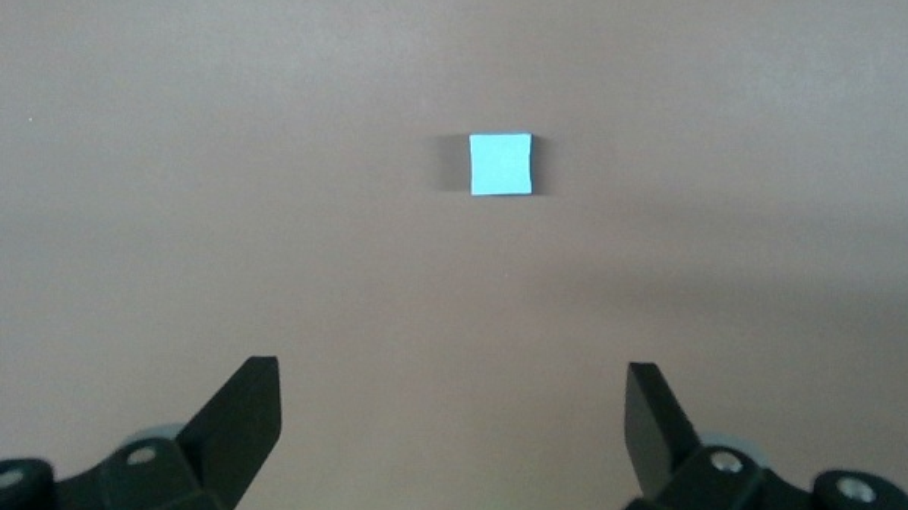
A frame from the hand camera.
**Question:** How far do I shift left or right to line up with the blue block @ <501, 155>?
**Answer:** right: 2.1 cm

**Question:** What is the forward (approach-axis) distance from the jaw tips to the blue block @ <501, 155>?
**Answer:** about 43.4 cm

**Question:** Give the vertical distance between the gripper's pointing direction and the blue block @ <501, 155> in the hand-mounted camera view.
**Answer:** up: 4.2 cm

